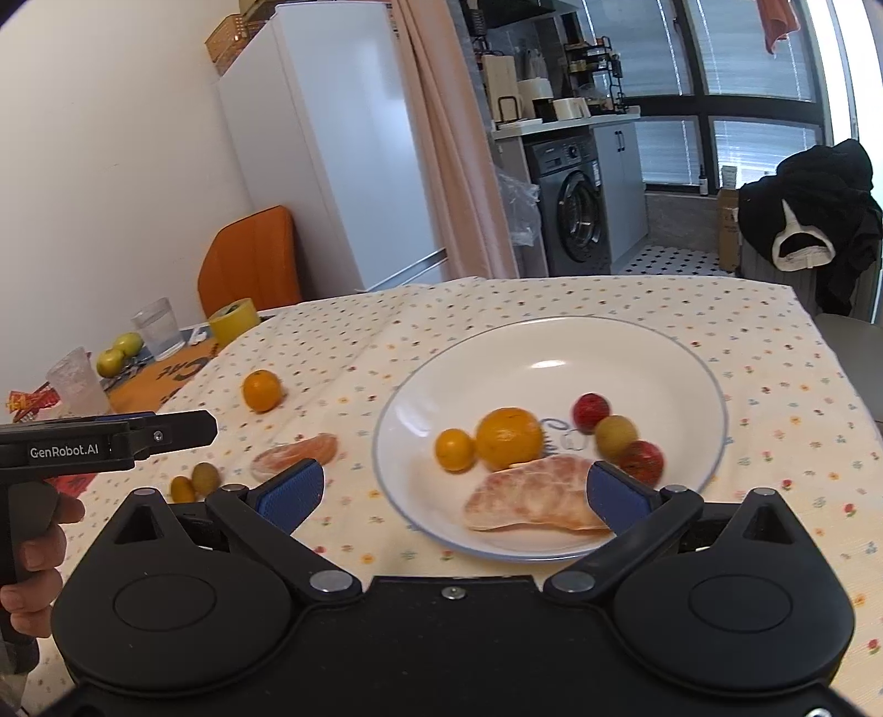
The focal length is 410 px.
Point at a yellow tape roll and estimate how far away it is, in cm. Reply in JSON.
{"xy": [237, 317], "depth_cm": 55.6}
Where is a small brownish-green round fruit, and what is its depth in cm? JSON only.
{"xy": [207, 479], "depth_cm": 27.7}
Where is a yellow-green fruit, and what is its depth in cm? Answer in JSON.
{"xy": [614, 432], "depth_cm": 21.3}
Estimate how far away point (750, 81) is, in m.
1.463
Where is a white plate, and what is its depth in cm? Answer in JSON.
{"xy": [541, 364], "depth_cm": 30.0}
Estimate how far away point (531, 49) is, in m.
2.035
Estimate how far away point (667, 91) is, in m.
1.895
